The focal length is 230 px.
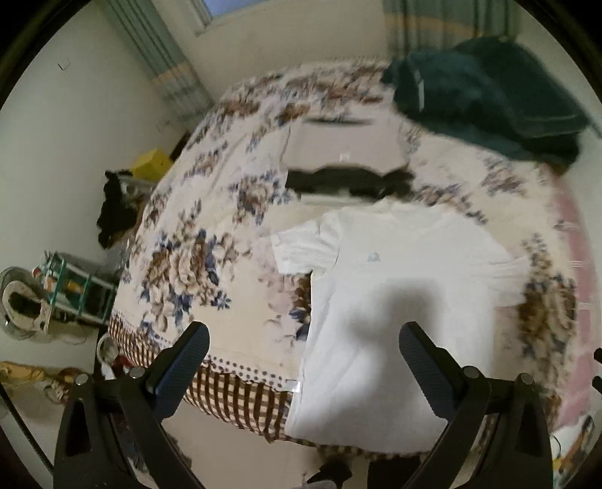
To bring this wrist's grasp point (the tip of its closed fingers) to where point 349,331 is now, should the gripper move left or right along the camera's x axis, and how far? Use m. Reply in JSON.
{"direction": "right", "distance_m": 0.099}

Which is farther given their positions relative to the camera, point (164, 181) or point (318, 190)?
point (164, 181)

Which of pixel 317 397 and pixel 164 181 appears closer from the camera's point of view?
pixel 317 397

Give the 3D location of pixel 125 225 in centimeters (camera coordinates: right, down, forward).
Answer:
(-123.1, -20.4, 121.7)

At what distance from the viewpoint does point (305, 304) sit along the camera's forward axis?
0.52 m

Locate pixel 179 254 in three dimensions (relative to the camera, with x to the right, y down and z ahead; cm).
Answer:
(-40.6, -0.2, 66.7)

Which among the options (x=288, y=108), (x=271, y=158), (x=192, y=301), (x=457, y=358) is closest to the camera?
(x=457, y=358)

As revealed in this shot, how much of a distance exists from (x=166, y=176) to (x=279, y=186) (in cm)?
64.0

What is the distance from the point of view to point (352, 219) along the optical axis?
0.58m

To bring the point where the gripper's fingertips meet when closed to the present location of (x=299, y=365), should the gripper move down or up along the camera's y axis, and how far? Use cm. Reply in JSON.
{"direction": "down", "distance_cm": 20.7}

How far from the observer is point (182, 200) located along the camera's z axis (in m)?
0.78

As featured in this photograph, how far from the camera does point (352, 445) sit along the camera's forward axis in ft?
1.20

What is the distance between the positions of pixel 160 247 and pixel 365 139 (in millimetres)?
737

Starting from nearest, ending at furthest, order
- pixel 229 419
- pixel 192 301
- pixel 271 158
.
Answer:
pixel 229 419, pixel 192 301, pixel 271 158

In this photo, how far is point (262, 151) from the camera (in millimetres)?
776

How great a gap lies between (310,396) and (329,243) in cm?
36.6

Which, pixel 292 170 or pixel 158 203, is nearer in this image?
pixel 292 170

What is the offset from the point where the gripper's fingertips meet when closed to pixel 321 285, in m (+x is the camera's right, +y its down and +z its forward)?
(0.042, 0.036, 0.398)

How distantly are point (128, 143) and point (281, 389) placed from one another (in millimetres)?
2068

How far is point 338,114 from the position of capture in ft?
2.56

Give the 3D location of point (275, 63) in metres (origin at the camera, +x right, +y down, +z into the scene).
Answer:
(-0.212, -1.434, 1.257)

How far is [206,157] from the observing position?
862mm

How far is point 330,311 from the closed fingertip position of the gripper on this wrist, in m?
0.39

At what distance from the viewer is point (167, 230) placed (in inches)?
28.86

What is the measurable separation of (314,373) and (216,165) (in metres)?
0.80

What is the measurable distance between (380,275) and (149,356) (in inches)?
28.38

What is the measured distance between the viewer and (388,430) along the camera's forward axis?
36.5 centimetres
